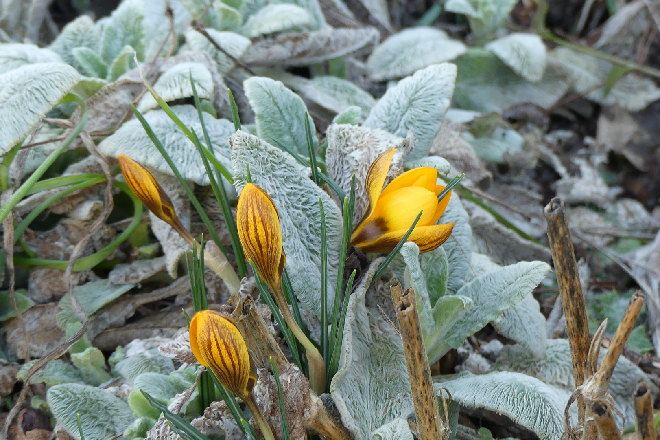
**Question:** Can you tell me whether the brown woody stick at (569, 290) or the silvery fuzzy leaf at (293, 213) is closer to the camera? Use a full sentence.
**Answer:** Of the silvery fuzzy leaf at (293, 213) and the brown woody stick at (569, 290), the one nearer the lens is the brown woody stick.

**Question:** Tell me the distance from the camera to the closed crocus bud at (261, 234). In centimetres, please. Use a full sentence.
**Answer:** From the lens, the closed crocus bud at (261, 234) is about 18.9 cm away.

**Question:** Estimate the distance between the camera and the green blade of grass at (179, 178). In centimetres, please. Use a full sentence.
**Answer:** As far as I can tell, the green blade of grass at (179, 178) is 25.3 cm from the camera.

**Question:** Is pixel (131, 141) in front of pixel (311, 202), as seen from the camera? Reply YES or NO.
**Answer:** NO.

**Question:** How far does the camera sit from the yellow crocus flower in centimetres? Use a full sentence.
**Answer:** From the viewpoint of this photo, the yellow crocus flower is 22.7 cm away.

